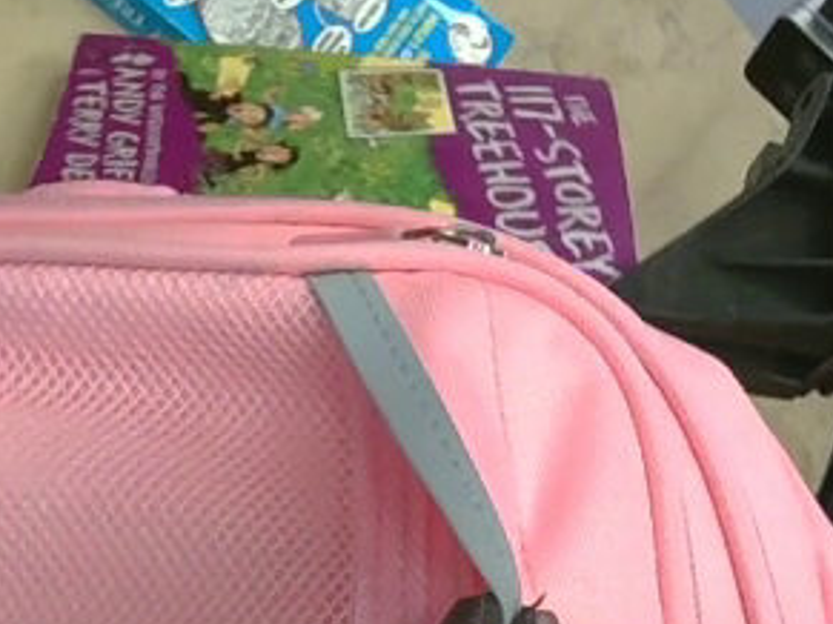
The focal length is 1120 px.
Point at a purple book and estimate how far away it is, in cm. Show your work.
Pixel: (508, 150)
Opposite edges: (67, 87), (626, 184)
Span in the image = √((626 - 67)² + (184 - 87)²) = 567 px
Physical span ≈ 21.7 cm
Distance = focal length × physical span / span in the image = 1120 × 21.7 / 567 = 42.9 cm
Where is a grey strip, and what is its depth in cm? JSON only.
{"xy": [470, 513], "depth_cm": 15.0}
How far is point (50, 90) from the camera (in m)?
0.417
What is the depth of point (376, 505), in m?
0.161
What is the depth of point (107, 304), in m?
0.165
